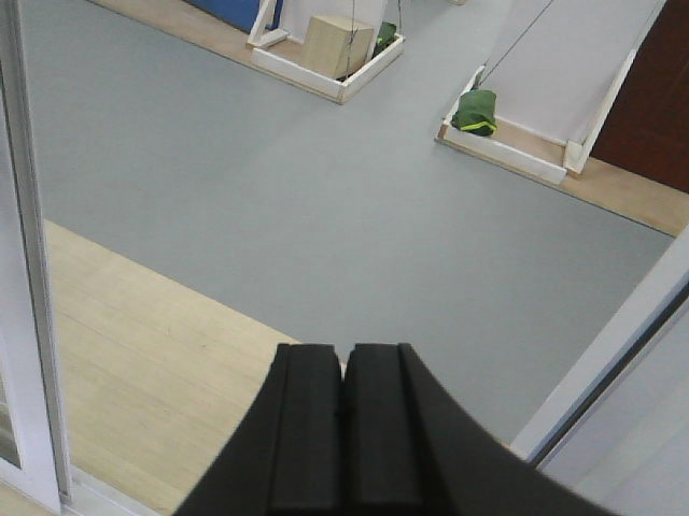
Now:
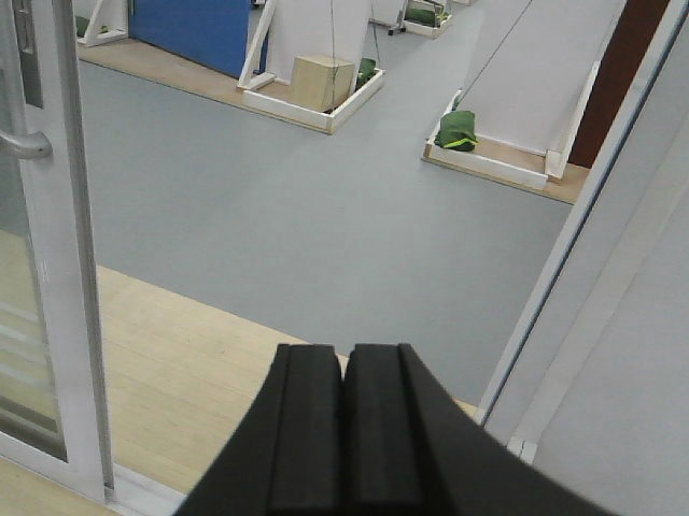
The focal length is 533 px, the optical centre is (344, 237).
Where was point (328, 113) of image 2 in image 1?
[341, 81]
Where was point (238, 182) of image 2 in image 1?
[238, 151]
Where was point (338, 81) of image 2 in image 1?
[355, 46]
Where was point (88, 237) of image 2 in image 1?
[38, 248]
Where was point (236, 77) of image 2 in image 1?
[247, 32]
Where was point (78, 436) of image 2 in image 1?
[31, 447]
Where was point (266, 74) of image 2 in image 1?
[279, 31]
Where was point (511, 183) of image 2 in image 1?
[528, 174]
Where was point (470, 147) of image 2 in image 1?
[489, 132]
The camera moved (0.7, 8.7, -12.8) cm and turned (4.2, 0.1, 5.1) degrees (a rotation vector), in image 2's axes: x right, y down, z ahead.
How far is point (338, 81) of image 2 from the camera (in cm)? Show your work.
In image 1: (355, 46)
Lens distortion: small
Corrected for the turn = (355, 46) rotated by (-4.2, -0.1, -5.1) degrees = (339, 89)
Disparity in y = 89 - 81 = 8 px, too small to triangulate
Estimated depth ≈ 295.8 cm
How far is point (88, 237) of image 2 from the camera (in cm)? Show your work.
In image 1: (38, 248)
Lens distortion: small
Corrected for the turn = (38, 248) rotated by (-4.2, -0.1, -5.1) degrees = (39, 315)
Disparity in y = 315 - 237 = 78 px
Pixels from centre = 315 - 237 = 78 px
Depth = (focal length · move down - pixels from centre · move ahead) / disparity = (533 · 8.7 - 78 · (-12.8)) / 78 = (4637.1 - (-998.4)) / 78 = 5635.5 / 78 = 72.2 cm
